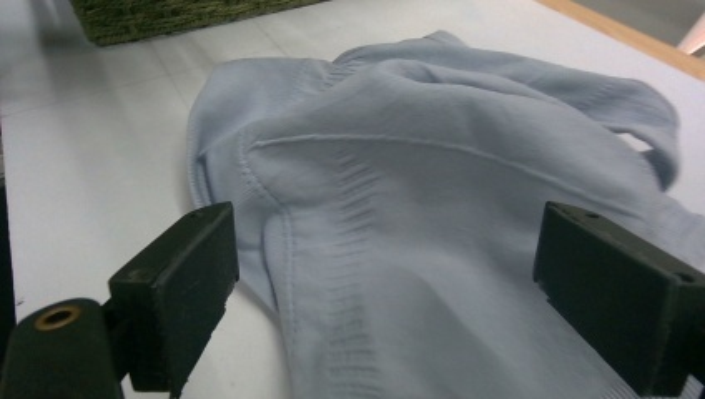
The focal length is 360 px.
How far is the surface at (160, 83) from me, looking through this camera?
Close to 26.9 centimeters.

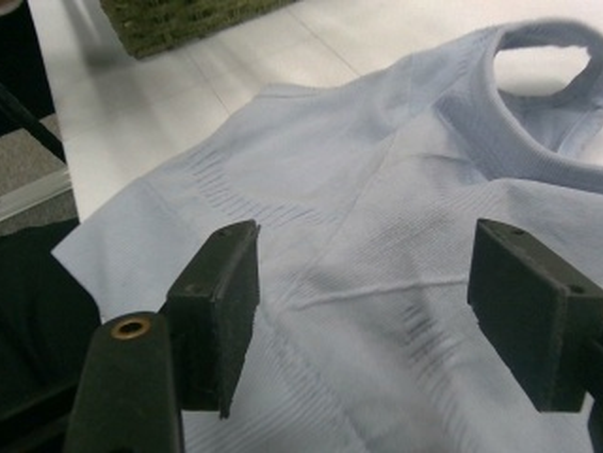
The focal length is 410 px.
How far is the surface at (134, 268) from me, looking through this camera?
Close to 21.0 centimeters.

